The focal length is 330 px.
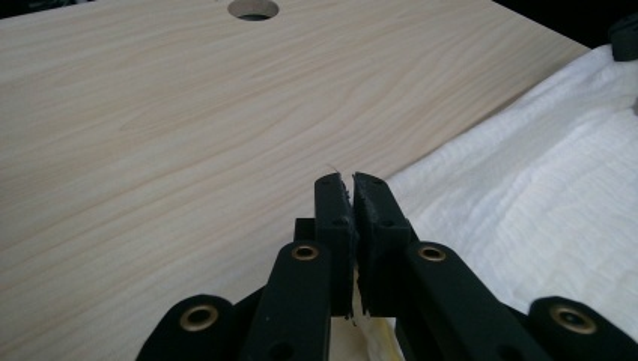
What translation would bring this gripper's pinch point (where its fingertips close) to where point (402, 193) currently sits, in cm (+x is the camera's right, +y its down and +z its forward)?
(4.0, 0.0, 8.2)

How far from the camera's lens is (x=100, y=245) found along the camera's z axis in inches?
6.45

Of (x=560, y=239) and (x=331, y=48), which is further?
(x=331, y=48)

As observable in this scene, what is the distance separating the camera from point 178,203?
18.2 centimetres

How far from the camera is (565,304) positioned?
2.32 inches

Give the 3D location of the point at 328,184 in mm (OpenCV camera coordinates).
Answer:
(3, 1, 104)

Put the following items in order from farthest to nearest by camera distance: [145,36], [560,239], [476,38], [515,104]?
[476,38]
[145,36]
[515,104]
[560,239]

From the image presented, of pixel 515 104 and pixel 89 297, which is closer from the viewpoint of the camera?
pixel 89 297

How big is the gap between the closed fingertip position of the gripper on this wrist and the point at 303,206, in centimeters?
7.7

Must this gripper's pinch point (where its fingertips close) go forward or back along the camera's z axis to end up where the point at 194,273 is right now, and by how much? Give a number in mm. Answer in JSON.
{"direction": "forward", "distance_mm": 46}

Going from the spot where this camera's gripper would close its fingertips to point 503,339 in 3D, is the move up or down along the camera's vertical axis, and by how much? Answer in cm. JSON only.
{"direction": "down", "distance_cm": 1.7}

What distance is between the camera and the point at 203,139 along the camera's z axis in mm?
212

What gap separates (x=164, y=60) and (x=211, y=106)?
0.223 feet

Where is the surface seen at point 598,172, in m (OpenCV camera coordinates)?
(0.188, -0.006, 0.219)

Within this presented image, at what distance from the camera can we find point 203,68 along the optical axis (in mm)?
256

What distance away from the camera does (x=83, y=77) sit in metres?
0.238

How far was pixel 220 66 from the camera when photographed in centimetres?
25.9

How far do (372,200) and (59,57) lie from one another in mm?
286

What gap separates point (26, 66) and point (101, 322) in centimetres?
21.3

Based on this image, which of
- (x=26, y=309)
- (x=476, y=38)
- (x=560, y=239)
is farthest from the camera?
(x=476, y=38)

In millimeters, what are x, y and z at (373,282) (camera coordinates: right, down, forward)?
(13, 25, 80)

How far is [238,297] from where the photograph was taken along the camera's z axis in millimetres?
155

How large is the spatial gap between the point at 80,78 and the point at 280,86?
14.6cm

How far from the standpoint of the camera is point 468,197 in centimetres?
19.7

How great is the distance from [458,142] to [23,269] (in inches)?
9.96

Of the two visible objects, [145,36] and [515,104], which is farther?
[145,36]

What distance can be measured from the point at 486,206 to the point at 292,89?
0.157 meters
